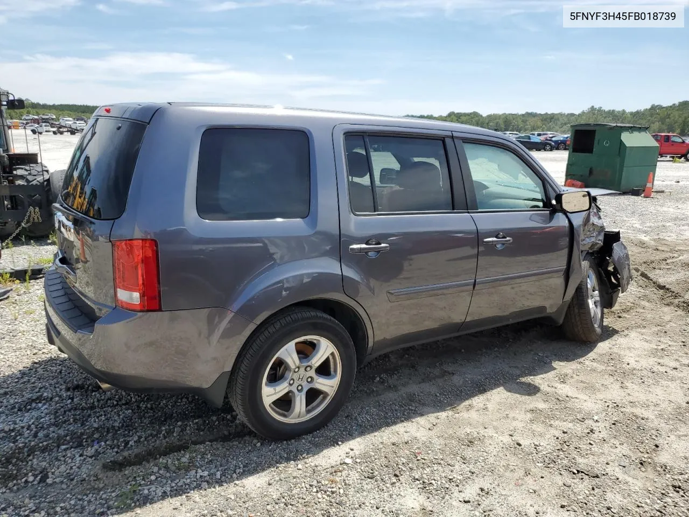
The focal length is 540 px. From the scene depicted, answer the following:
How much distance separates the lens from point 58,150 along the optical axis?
32.7m

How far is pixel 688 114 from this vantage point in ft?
229

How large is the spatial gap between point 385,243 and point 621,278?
287 cm

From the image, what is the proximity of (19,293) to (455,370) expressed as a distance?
14.8 ft

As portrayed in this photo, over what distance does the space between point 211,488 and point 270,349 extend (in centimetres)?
74

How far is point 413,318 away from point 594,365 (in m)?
1.78

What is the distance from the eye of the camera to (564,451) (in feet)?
10.2

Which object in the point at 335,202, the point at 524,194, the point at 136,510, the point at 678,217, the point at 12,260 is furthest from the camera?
the point at 678,217

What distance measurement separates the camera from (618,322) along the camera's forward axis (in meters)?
5.28

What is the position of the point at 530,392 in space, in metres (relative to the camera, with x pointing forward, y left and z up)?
(3.82, -1.32, -0.95)

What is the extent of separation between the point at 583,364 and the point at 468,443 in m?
1.67

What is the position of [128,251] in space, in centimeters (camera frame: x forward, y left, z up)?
(254, 102, 3)

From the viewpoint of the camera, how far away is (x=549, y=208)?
13.9 feet

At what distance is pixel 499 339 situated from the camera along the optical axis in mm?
4832

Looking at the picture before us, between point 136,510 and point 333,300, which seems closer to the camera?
point 136,510

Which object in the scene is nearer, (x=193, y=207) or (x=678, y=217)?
(x=193, y=207)

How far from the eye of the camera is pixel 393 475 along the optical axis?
2854mm

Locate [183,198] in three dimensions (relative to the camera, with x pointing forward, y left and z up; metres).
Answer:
(2.62, 0.78, 0.29)

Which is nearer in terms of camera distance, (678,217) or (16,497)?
(16,497)

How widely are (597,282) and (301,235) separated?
10.5 feet

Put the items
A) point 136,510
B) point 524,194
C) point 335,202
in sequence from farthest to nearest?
point 524,194, point 335,202, point 136,510

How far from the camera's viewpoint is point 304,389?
3.10m

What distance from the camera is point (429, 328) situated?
3672 mm
